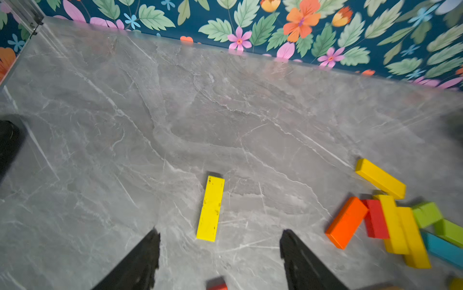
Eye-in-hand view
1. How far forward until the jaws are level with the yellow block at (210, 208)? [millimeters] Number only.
123
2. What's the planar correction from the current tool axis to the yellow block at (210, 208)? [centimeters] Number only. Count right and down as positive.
(-2.1, 11.0)
